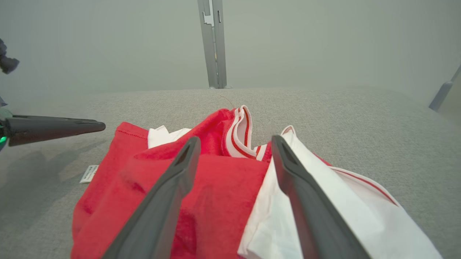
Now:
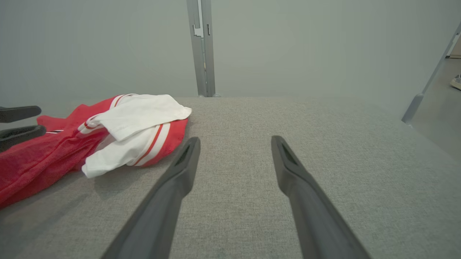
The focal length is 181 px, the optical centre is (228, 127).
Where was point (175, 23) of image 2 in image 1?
[183, 11]
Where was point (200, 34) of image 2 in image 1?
[211, 22]
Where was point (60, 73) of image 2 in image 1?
[71, 67]
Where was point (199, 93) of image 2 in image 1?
[210, 85]
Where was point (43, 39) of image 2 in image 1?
[53, 33]
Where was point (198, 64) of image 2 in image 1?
[208, 54]
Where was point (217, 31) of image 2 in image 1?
[228, 18]
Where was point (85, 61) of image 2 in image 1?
[95, 55]
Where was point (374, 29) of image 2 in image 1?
[400, 11]
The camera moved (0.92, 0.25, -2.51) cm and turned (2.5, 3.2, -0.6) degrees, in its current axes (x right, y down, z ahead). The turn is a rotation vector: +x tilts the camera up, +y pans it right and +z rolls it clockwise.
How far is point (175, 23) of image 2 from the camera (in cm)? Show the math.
Same point in image 1: (183, 11)
Lens distortion: small
Corrected for the turn = (183, 11) rotated by (-2.5, -3.2, 0.6) degrees = (175, 20)
Disparity in y = 20 − 23 = -3 px, too small to triangulate
Depth ≈ 62.0 cm
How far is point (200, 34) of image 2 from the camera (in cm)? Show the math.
Same point in image 1: (211, 22)
Lens distortion: small
Corrected for the turn = (211, 22) rotated by (-2.5, -3.2, 0.6) degrees = (202, 31)
Disparity in y = 31 − 34 = -3 px, too small to triangulate
Depth ≈ 64.3 cm
